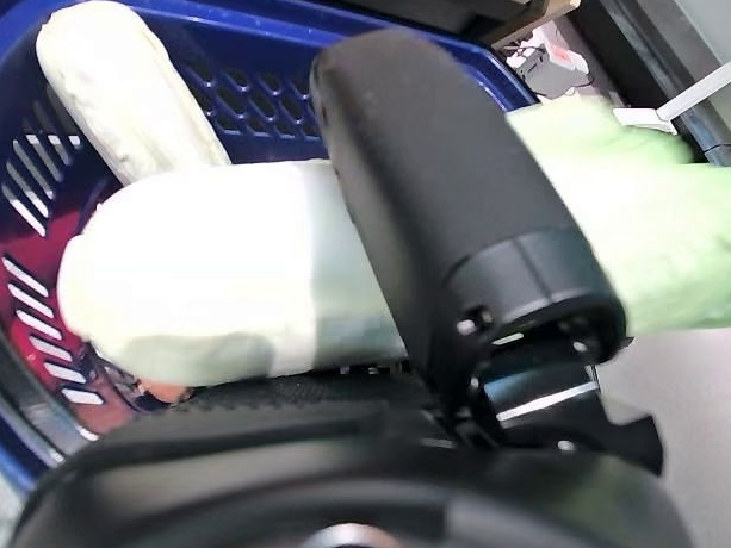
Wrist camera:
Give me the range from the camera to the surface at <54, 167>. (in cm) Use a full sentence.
In this image, the depth of the surface at <54, 167> is roughly 23.0 cm.
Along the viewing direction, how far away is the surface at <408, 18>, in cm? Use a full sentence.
From the look of it, the surface at <408, 18> is 33.1 cm from the camera.
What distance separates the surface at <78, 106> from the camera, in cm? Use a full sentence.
The depth of the surface at <78, 106> is 20.3 cm.
